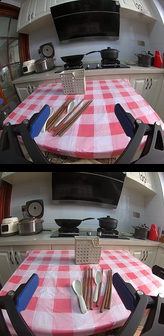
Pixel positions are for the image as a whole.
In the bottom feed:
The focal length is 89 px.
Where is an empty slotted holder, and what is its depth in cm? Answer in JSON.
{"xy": [87, 250], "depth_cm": 46.9}
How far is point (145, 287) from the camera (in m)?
0.28
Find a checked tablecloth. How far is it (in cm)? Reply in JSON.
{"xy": [52, 274], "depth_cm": 39.8}
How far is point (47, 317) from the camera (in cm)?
18.5
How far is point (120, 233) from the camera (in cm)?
115.1
